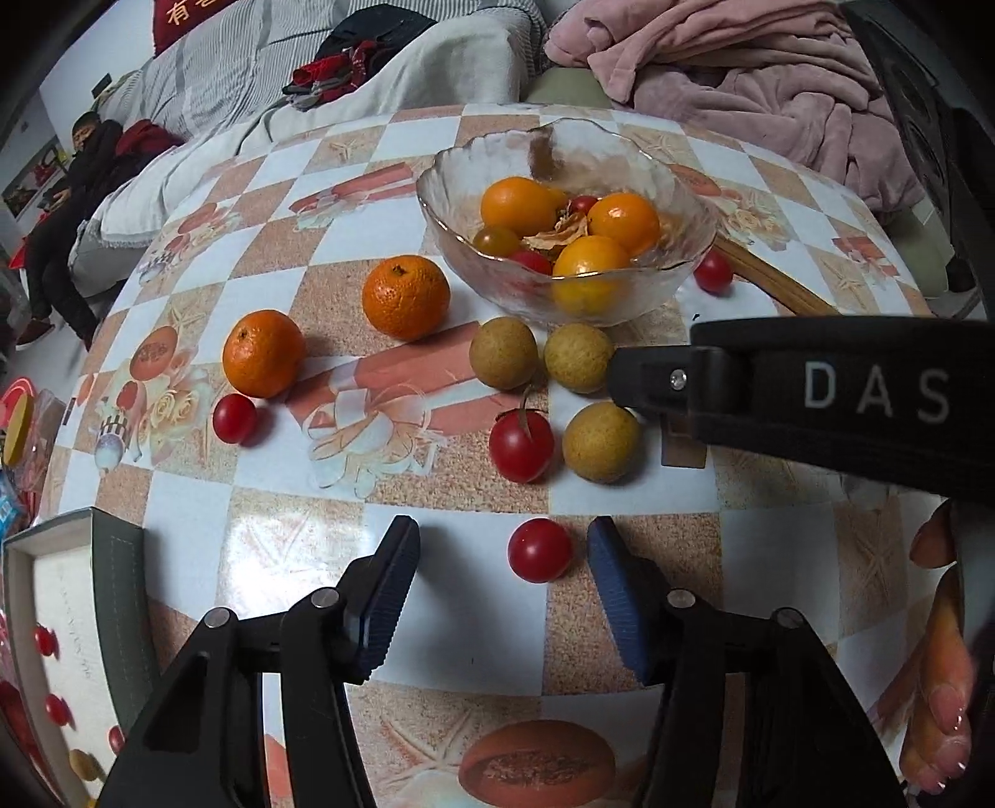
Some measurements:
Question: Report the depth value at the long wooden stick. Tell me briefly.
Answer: Estimated at 0.16 metres.

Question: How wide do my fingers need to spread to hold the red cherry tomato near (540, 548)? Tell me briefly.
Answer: About 0.02 metres, judging by the image.

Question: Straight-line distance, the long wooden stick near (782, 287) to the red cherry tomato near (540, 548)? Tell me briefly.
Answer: Close to 0.19 metres.

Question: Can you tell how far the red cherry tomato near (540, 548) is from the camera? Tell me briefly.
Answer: Roughly 0.11 metres from the viewpoint.

